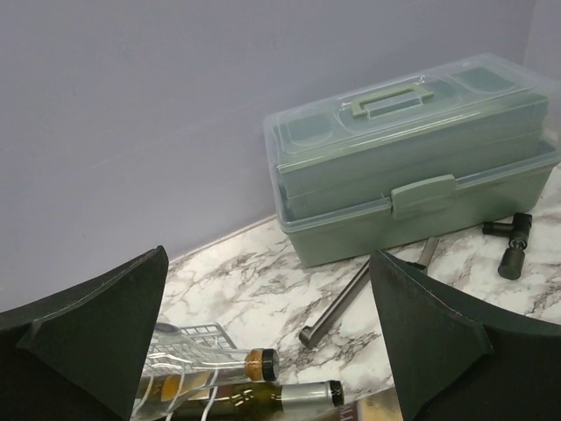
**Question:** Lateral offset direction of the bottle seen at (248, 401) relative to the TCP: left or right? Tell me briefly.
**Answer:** Left, no doubt.

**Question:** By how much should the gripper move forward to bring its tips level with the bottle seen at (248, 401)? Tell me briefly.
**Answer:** 5 mm or so.

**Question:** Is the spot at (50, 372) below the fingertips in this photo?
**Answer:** Yes.

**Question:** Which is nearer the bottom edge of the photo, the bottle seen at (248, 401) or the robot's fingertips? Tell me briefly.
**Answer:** The bottle seen at (248, 401) is closer to the bottom edge than the robot's fingertips.

